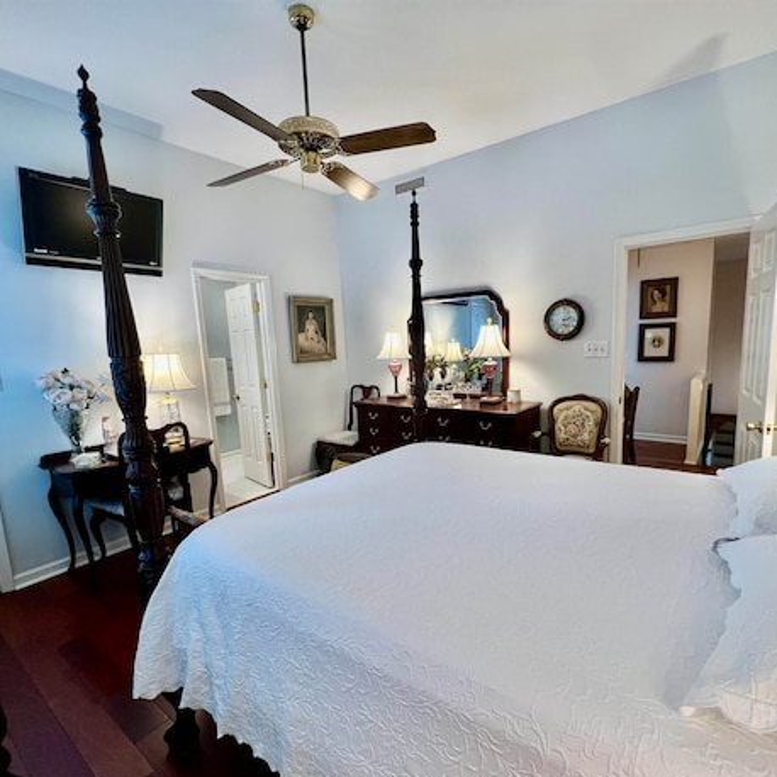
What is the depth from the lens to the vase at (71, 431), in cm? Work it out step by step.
Opposite edges: (73, 408), (73, 450)
True size across the line of sight ~ 25.8 cm
Apparent size = 450 - 408 = 42 px
Focal length ~ 440 px
Depth = focal length * true size / apparent size = 440 * 25.8 / 42 = 270.3 cm
